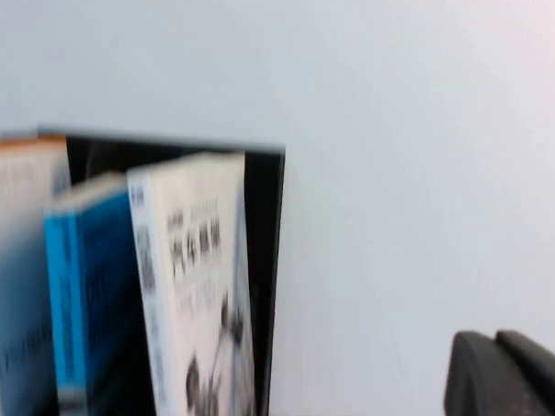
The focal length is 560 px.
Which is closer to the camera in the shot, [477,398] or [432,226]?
[477,398]

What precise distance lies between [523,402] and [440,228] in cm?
41.0

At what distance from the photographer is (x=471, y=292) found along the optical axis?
48.8 cm

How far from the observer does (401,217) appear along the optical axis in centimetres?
48.2

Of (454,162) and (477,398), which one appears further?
(454,162)

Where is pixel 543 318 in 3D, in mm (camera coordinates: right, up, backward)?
(230, -96, -488)

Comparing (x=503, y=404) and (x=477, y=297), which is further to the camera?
(x=477, y=297)

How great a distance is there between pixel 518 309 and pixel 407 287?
3.80 inches

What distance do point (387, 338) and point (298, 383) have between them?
91 mm

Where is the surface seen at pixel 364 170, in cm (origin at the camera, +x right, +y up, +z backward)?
(7.4, 3.2, -47.7)

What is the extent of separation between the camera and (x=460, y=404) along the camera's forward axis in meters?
0.108

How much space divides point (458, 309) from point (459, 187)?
0.107m

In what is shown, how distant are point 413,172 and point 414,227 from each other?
0.048 m

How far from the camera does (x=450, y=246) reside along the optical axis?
48.3 centimetres

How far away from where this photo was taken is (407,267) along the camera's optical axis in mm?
488

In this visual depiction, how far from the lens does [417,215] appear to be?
48.1 cm

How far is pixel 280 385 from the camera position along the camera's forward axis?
507 millimetres

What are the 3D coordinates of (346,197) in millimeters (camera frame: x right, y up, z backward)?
(60, 9, -482)

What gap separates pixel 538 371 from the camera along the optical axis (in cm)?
9.5

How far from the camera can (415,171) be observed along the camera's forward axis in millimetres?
475
